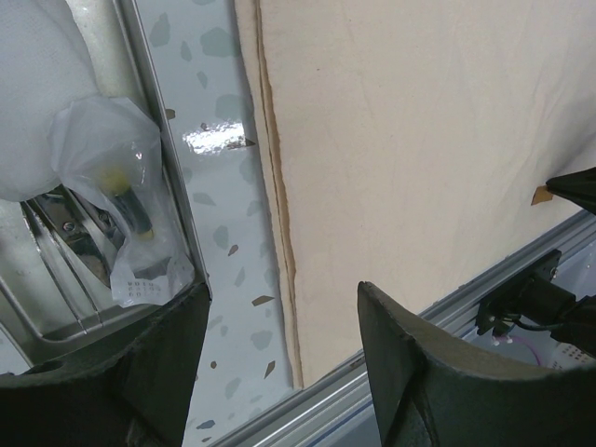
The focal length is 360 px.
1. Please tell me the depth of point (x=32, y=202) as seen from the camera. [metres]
0.160m.
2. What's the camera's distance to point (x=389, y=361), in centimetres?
Estimated at 9.8cm.
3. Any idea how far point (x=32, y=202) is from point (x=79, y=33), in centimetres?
Roughly 7.5cm.
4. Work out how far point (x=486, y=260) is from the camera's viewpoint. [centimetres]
44.8cm, roughly.
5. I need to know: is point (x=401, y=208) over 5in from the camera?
yes
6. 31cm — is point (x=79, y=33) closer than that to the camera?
yes
